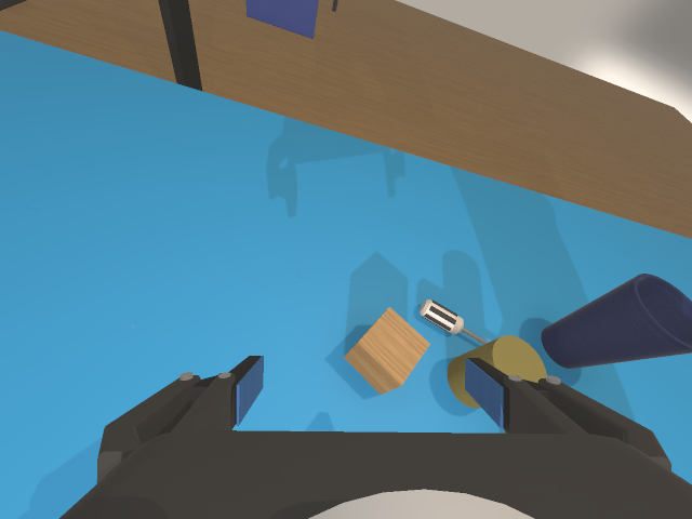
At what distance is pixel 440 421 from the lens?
9.86 inches

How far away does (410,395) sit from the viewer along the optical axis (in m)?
0.26

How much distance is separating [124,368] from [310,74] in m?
2.20

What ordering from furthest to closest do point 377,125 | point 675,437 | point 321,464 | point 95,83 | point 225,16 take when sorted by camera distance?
point 225,16 > point 377,125 > point 95,83 > point 675,437 > point 321,464

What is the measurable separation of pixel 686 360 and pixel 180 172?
678 millimetres

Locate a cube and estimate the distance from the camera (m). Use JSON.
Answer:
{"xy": [387, 353], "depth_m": 0.224}

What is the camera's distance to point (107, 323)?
227 millimetres

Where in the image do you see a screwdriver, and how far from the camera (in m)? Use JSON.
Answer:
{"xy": [446, 319], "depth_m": 0.288}

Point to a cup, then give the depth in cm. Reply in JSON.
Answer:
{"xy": [623, 325], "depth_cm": 24.5}

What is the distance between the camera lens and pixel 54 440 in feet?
0.60

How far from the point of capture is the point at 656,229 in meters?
0.54

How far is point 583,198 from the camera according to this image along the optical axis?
6.431ft

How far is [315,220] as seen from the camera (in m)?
0.34

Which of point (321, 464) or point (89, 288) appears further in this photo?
point (89, 288)

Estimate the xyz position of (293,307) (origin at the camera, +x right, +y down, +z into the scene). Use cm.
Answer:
(-5.1, 4.7, 27.3)

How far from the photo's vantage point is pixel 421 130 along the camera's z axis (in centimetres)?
190.6

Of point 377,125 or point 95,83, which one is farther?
point 377,125

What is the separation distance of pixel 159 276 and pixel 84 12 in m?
2.45

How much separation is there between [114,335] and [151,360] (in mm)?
37

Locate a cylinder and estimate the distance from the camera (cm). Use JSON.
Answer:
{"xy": [501, 357], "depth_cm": 22.3}

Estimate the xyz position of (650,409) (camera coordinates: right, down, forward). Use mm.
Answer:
(338, 166, 313)
